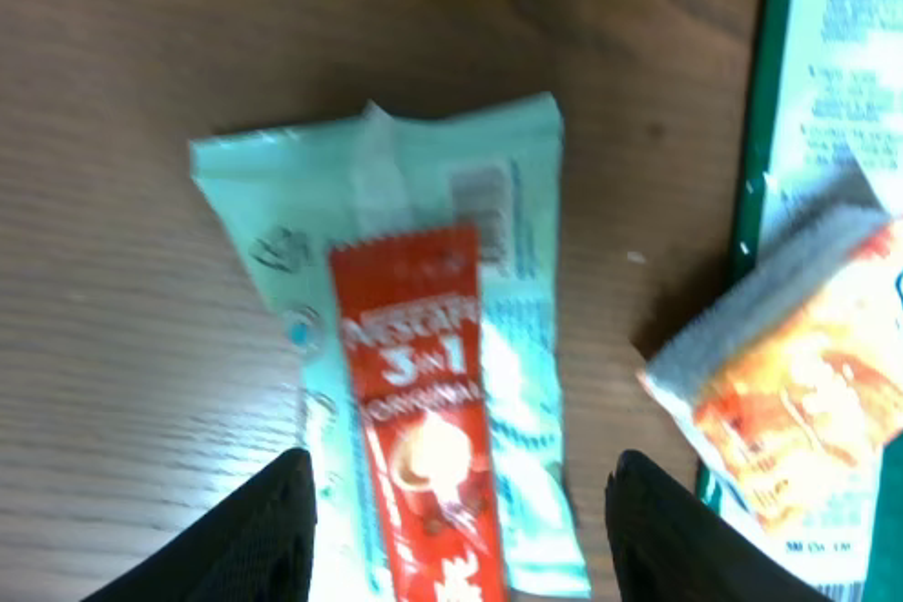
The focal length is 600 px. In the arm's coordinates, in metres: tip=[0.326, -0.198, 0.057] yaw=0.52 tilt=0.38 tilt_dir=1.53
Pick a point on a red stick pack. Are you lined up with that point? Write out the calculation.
Red stick pack: at (405, 276)
Spot straight below the gripper: (418, 405)
Gap right in the picture ≈ -0.002 m
Gap up in the picture ≈ 0.028 m
Picture right, in the arm's axes = (cos(yaw), sin(yaw)) = (cos(0.52), sin(0.52)) = (0.868, 0.497)
Picture up, in the arm's axes = (-sin(yaw), cos(yaw)) = (-0.497, 0.868)
Move = gap right * picture right + gap up * picture up = -0.002 * (0.868, 0.497) + 0.028 * (-0.497, 0.868) = (-0.016, 0.023) m
Target = tip + move = (0.326, -0.198) + (-0.016, 0.023) = (0.310, -0.175) m
Length of the move = sqrt((-0.016)^2 + 0.023^2) = 0.028 m
Lined up (within 0.02 m)? 0.028 >= 0.02, so no
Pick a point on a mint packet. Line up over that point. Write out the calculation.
Mint packet: at (312, 188)
Spot straight below the gripper: (418, 405)
Gap right in the picture ≈ -0.022 m
Gap up in the picture ≈ 0.047 m
Picture right, in the arm's axes = (cos(yaw), sin(yaw)) = (cos(0.52), sin(0.52)) = (0.868, 0.497)
Picture up, in the arm's axes = (-sin(yaw), cos(yaw)) = (-0.497, 0.868)
Move = gap right * picture right + gap up * picture up = -0.022 * (0.868, 0.497) + 0.047 * (-0.497, 0.868) = (-0.042, 0.030) m
Target = tip + move = (0.326, -0.198) + (-0.042, 0.030) = (0.284, -0.168) m
Length of the move = sqrt((-0.042)^2 + 0.030^2) = 0.052 m
Lined up before moving (within 0.02 m)? 0.052 >= 0.02, so no
